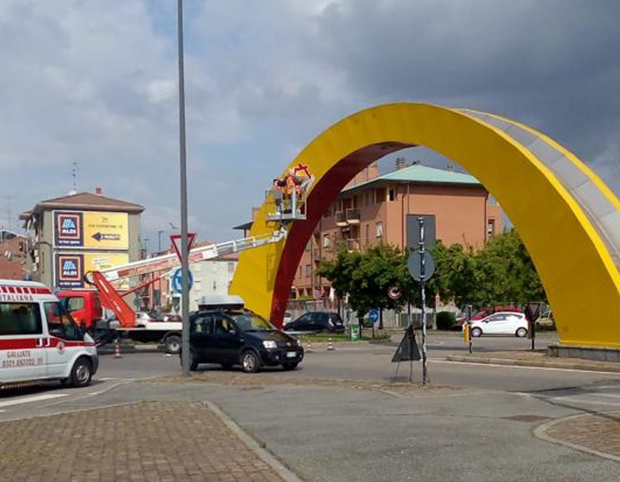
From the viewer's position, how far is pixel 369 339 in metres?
42.3

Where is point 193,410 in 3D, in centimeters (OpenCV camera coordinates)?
(-176, 256, 1274)

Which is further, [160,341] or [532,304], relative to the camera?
[160,341]

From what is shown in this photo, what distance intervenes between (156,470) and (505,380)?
38.7 feet

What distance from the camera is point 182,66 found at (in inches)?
797

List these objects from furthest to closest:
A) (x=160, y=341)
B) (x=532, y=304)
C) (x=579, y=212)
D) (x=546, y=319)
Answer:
(x=546, y=319)
(x=160, y=341)
(x=532, y=304)
(x=579, y=212)

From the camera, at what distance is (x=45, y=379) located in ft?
57.6

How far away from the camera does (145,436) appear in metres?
10.1

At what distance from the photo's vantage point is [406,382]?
57.6ft

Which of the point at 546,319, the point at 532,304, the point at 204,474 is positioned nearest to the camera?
the point at 204,474

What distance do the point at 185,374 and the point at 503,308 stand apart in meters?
42.2

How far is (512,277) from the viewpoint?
145 ft

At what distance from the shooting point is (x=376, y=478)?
7.55 meters

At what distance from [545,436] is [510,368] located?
1216 cm

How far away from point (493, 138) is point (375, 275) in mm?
22649

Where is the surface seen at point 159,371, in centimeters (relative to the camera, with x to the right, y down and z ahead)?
(-423, 367, 2366)

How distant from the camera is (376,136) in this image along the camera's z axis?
29578 mm

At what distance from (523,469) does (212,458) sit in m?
3.04

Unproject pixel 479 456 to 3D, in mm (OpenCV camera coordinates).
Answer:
(1715, 2190, 8531)

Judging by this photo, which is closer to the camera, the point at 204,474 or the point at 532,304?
the point at 204,474

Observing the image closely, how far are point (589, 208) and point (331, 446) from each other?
14.4 meters

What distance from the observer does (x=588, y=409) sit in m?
12.7
